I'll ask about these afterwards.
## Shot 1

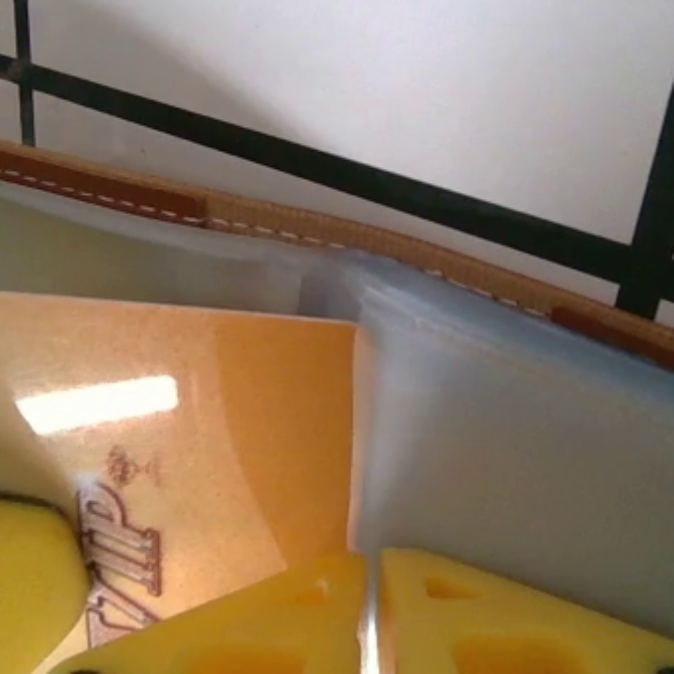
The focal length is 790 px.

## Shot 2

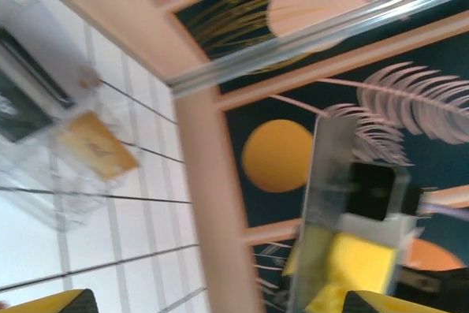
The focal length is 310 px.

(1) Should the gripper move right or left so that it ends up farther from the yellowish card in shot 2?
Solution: right
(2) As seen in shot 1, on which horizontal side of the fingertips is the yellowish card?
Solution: left
